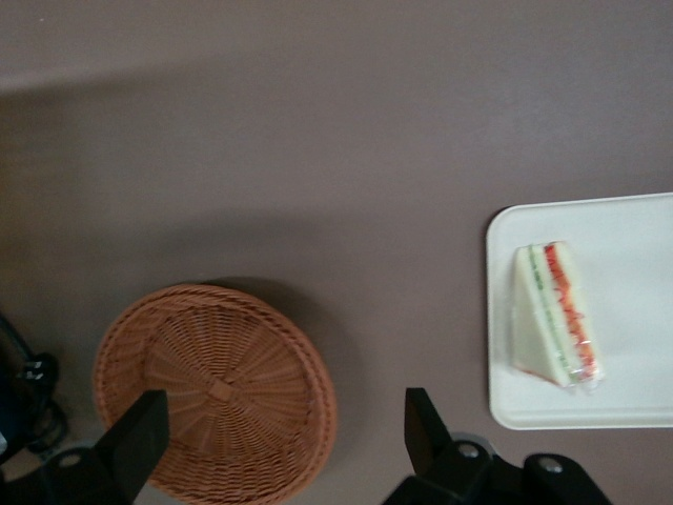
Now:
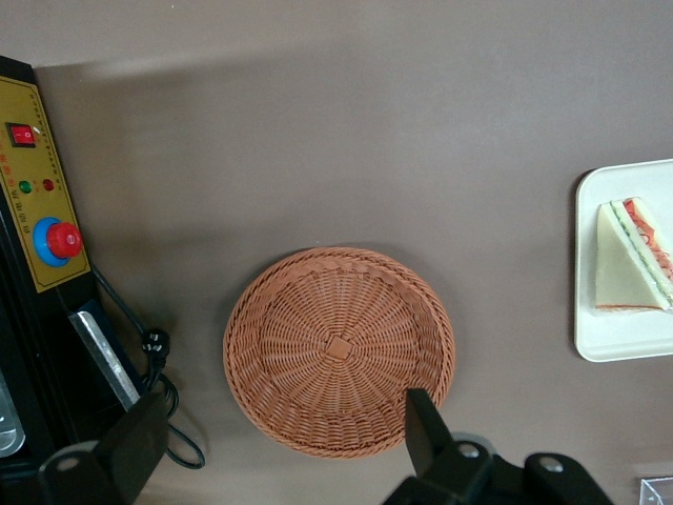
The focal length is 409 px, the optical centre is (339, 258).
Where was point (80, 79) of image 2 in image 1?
out of view
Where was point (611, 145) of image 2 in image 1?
[529, 180]
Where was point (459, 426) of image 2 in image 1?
[361, 484]
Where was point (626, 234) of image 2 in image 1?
[538, 287]
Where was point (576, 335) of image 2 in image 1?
[491, 396]
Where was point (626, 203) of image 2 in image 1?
[547, 248]
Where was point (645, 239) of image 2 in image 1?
[558, 295]
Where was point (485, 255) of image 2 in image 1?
[383, 298]
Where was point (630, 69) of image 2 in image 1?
[549, 92]
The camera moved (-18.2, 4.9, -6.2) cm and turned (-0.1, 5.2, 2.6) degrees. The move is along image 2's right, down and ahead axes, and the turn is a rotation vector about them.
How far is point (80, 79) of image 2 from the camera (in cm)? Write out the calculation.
In image 1: out of view, so can't triangulate
Depth by eye ≈ 49.6 cm
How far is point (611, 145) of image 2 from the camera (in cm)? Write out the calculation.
In image 1: (529, 180)
Lens distortion: small
Without the rotation = (529, 180) rotated by (0.1, -5.2, -2.6) degrees = (482, 175)
Shift in x = 482 - 611 = -129 px
Pixels from centre = 482 - 339 = 143 px
Depth = (focal length * move right - pixels from centre * move ahead) / shift = (409 * (-18.2) - 143 * (-6.2)) / (-129) = (-7443.8 - (-886.6)) / (-129) = -6557.2 / (-129) = 50.8 cm
